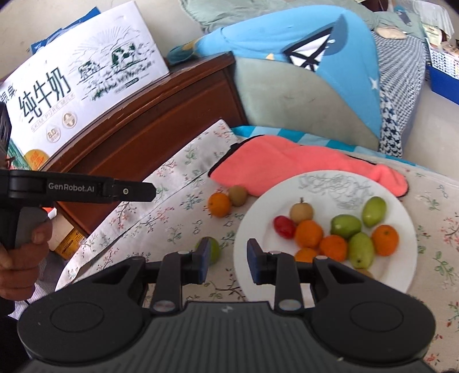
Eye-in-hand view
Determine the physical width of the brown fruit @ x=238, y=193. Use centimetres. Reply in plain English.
For the brown fruit @ x=238, y=193, the width is 2.7 centimetres.
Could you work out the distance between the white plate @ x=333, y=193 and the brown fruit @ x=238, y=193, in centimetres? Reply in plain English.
The brown fruit @ x=238, y=193 lies at a distance from the white plate @ x=333, y=193 of about 12.9 centimetres.
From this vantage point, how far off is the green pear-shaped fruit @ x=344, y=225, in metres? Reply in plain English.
In this image, the depth of the green pear-shaped fruit @ x=344, y=225 is roughly 0.189 metres.
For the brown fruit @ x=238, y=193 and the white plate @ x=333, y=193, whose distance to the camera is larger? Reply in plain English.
Of the brown fruit @ x=238, y=193 and the white plate @ x=333, y=193, the one farther from the camera is the brown fruit.
